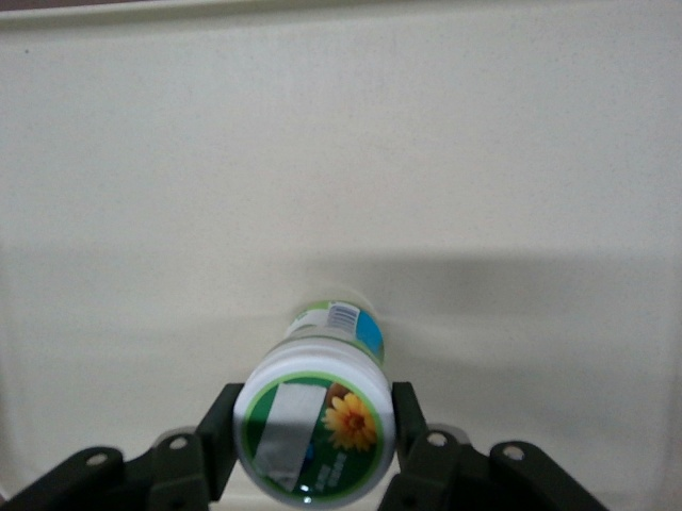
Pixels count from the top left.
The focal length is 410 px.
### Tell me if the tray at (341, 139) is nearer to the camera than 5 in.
Nope

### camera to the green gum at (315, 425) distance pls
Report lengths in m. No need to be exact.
0.13 m

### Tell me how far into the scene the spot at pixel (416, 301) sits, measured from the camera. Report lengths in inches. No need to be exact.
8 in

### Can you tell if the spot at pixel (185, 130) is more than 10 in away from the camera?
Nope

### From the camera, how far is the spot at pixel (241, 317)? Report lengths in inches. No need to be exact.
9 in

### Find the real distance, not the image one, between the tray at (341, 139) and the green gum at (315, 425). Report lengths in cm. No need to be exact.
13 cm

